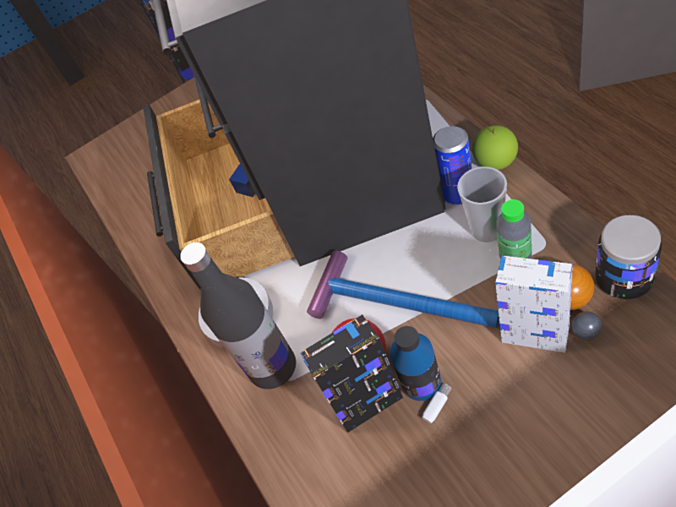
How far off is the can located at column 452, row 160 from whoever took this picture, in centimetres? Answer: 106.8
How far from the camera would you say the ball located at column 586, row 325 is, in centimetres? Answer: 95.3
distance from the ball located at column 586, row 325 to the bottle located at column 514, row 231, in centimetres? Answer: 16.1
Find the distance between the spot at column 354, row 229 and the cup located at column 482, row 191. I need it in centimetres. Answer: 20.6
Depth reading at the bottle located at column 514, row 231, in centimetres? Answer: 100.4
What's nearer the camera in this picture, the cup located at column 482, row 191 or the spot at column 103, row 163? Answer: cup located at column 482, row 191
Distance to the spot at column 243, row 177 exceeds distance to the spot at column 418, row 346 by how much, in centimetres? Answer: 33.9
